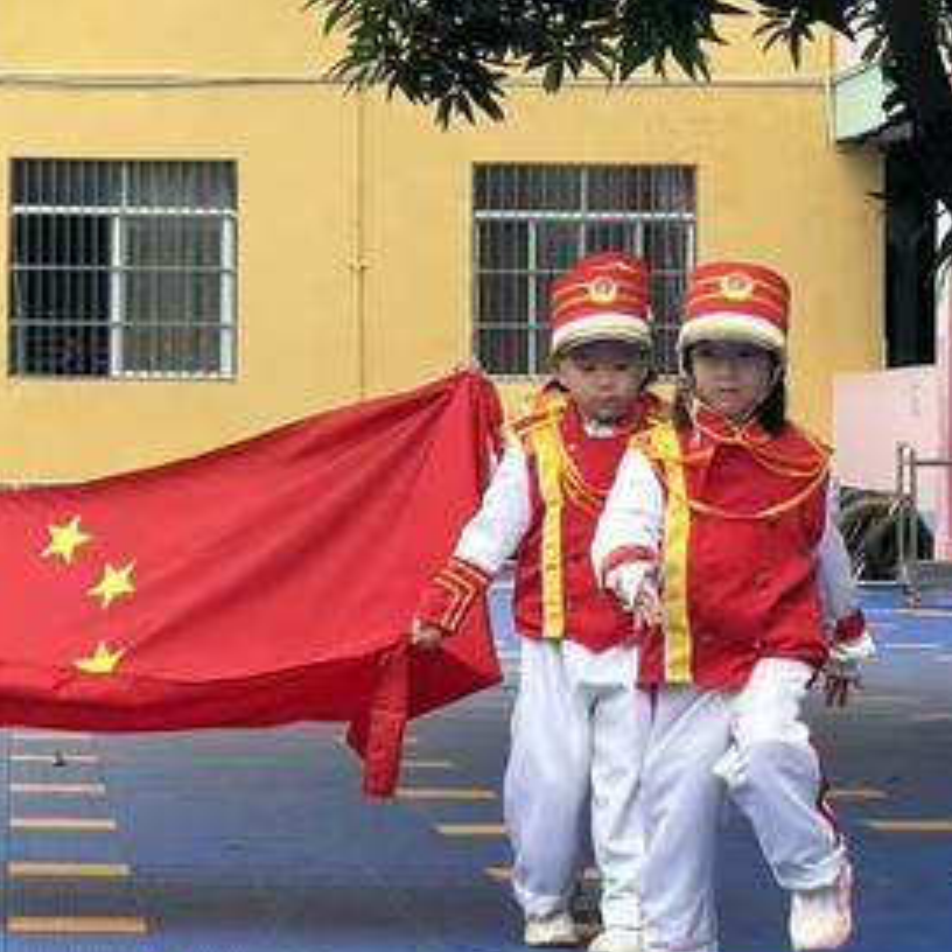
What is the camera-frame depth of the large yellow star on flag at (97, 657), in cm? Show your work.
Opposite edges: (73, 664), (124, 650)
Real size parallel to the image plane ≈ 14.8 cm
Apparent size = √((124 − 73)² + (664 − 650)²) = 53 px
Focal length ≈ 2910 px
Distance = focal length × real size ÷ apparent size = 2910 × 14.8 ÷ 53 = 812.6 cm
